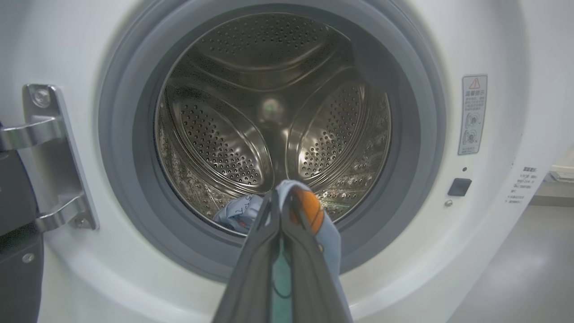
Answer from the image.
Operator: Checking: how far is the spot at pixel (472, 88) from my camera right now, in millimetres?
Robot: Depth: 196 mm.
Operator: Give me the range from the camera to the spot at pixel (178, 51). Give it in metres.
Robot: 0.172 m from the camera.
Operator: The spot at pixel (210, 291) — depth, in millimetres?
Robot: 260 mm or so.
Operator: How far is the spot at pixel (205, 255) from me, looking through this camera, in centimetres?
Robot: About 24.7 cm from the camera.
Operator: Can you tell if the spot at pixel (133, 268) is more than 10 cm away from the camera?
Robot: Yes.
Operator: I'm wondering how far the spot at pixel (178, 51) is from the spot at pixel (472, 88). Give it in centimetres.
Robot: Roughly 25.9 cm in a straight line.
